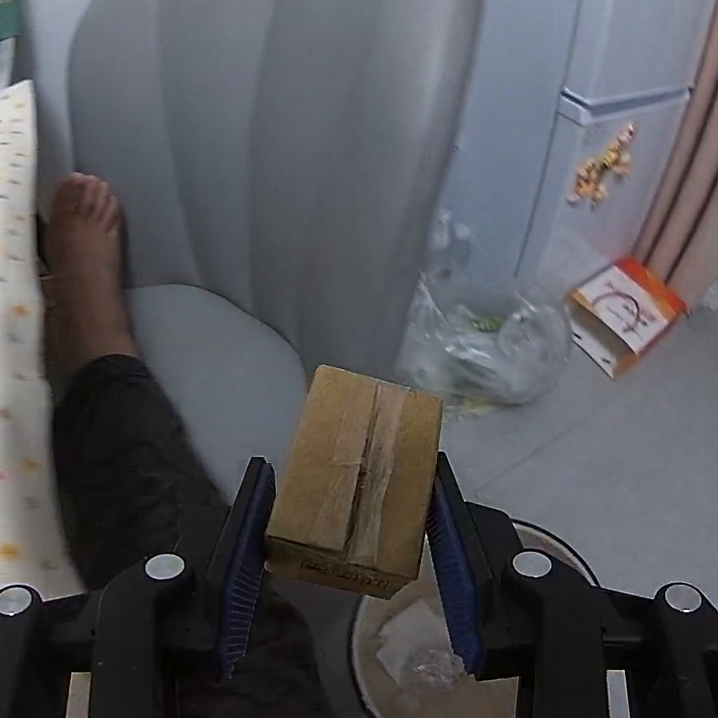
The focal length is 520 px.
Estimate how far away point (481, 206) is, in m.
1.007
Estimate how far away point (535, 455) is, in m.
0.950
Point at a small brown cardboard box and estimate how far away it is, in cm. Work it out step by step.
Position in the image: (356, 486)
Endpoints: (286, 466), (429, 501)
Size in the image = √((429 - 286)² + (501 - 466)²) = 147 px
True size ≈ 3.1 cm
Distance from the camera = focal length × true size / size in the image = 520 × 3.1 / 147 = 11.0 cm
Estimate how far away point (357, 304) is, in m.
0.367
